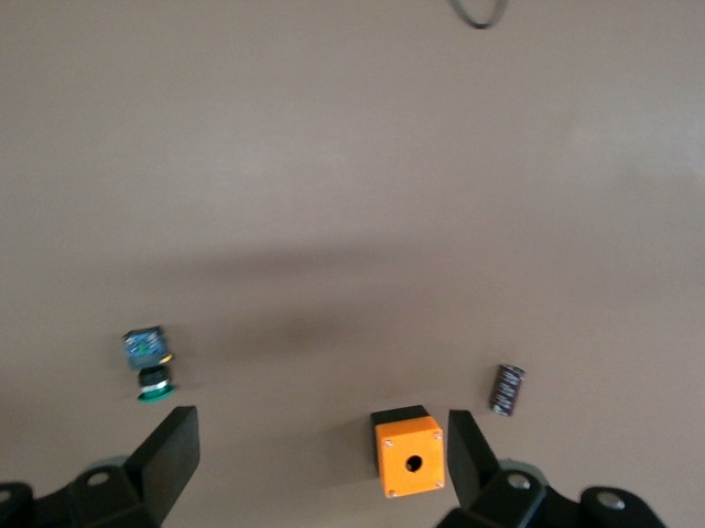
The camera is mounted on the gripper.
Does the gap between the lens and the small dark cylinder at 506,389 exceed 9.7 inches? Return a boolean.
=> True
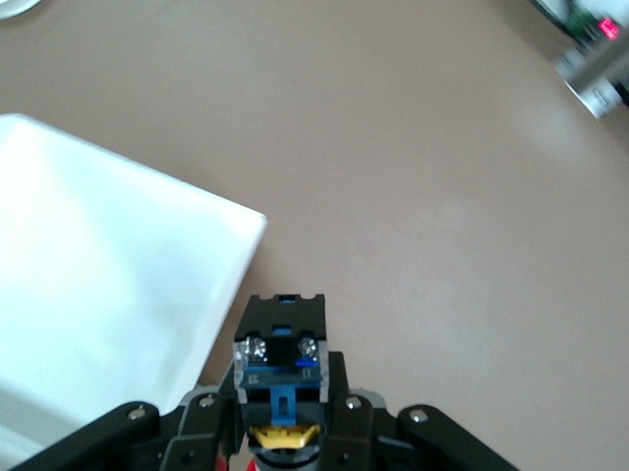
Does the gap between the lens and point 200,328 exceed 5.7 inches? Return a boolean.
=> True
